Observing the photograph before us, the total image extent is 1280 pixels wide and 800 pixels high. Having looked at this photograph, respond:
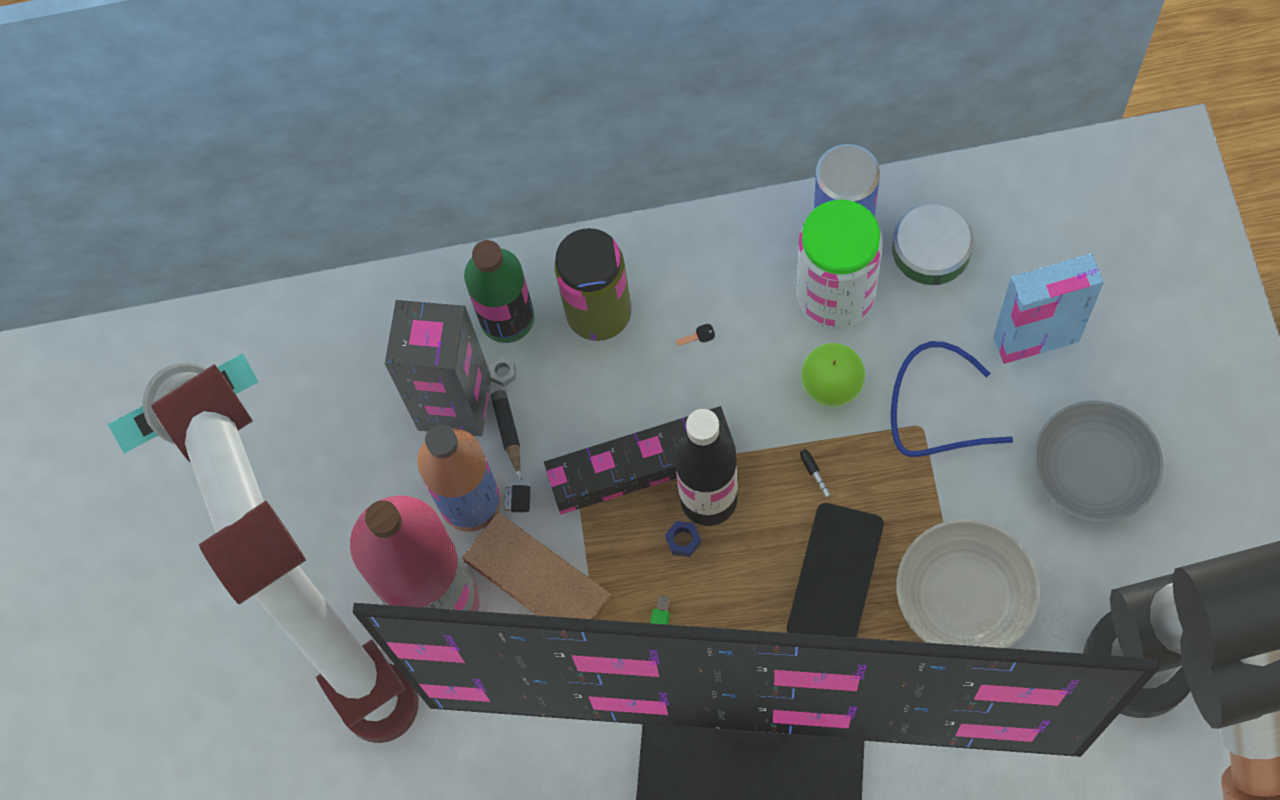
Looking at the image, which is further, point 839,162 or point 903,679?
point 839,162

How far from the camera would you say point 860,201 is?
200.4cm

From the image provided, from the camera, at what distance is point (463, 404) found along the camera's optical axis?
1.97 meters

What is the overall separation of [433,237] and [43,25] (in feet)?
2.23

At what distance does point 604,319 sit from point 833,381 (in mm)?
247

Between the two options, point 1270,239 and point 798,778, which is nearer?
point 798,778

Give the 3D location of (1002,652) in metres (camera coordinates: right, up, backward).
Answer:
(0.270, -0.188, -1.448)

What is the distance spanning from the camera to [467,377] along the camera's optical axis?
1943 mm

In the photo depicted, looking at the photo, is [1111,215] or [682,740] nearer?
[682,740]

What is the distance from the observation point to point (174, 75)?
2024 mm

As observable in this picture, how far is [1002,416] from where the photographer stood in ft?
6.67

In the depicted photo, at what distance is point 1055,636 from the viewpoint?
1.95 m

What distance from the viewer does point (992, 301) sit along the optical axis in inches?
81.85

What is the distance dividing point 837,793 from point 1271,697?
0.49 metres

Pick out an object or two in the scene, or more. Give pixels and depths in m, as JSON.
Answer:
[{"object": "box", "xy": [619, 465], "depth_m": 1.997}]

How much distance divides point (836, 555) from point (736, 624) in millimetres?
124

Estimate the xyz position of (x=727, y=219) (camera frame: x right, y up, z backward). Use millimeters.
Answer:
(96, 198, -2131)

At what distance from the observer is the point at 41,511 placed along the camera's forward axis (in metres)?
2.06
